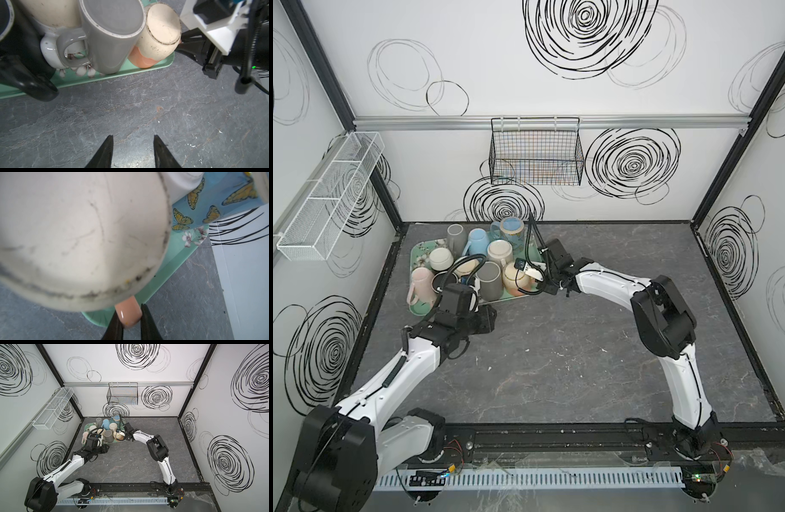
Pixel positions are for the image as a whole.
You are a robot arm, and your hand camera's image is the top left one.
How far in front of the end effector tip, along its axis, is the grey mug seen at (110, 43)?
5.4 cm
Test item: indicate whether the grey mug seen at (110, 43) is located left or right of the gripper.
left
